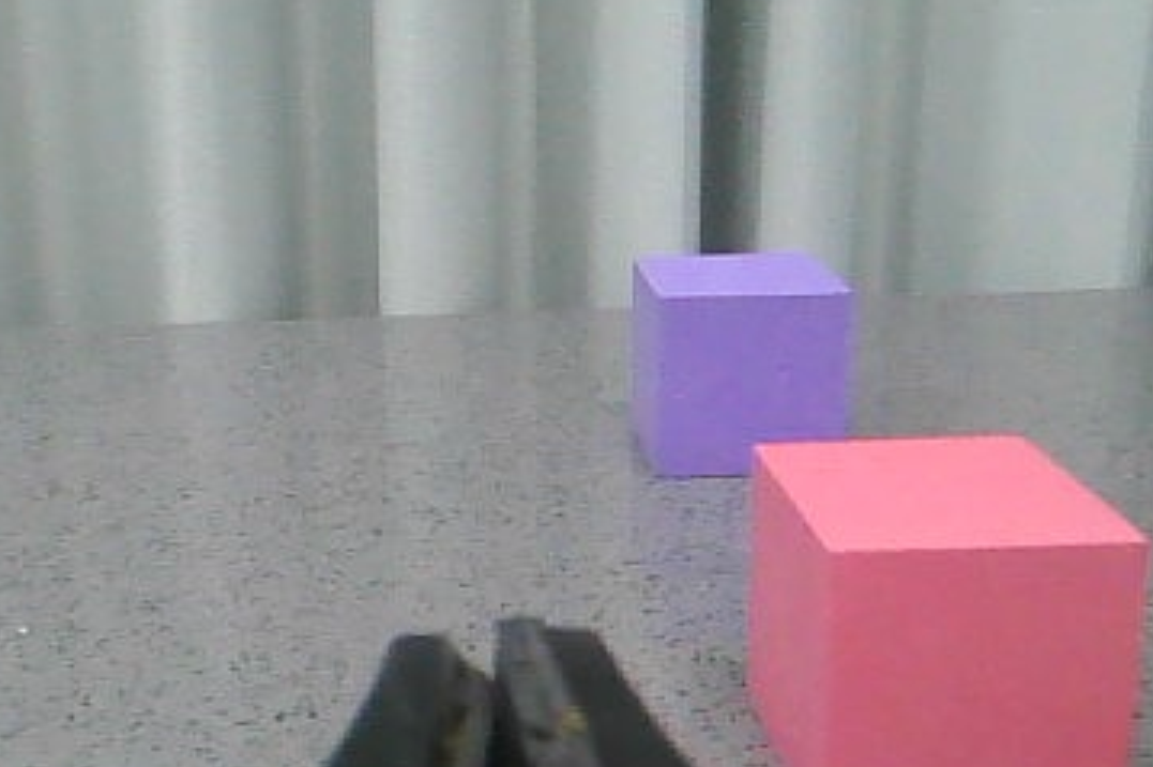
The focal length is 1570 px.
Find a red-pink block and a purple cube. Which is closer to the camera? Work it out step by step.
Red-pink block: pixel (945, 585), depth ≈ 29.3 cm
Purple cube: pixel (746, 338), depth ≈ 49.4 cm
Compare the depths: 29.3 < 49.4
Closer to the camera: red-pink block
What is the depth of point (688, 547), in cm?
45.1
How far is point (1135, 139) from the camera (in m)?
0.719
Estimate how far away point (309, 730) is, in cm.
35.3
